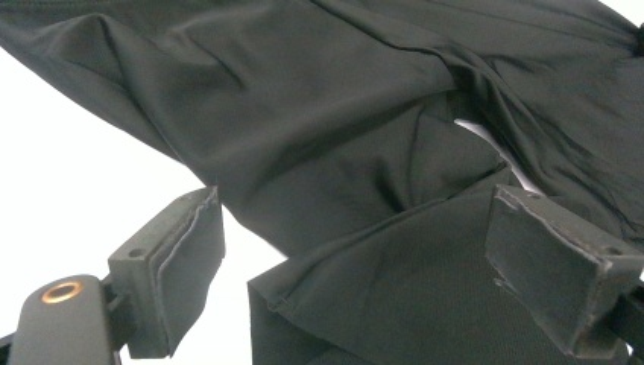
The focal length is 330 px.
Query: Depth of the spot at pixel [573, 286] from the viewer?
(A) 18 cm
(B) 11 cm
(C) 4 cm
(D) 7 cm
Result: (D) 7 cm
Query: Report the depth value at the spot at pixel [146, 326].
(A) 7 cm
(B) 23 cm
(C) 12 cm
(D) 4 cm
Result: (A) 7 cm
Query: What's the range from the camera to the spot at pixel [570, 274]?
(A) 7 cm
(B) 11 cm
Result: (A) 7 cm
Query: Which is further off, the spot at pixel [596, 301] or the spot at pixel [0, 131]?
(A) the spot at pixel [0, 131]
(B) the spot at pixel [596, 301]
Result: (A) the spot at pixel [0, 131]
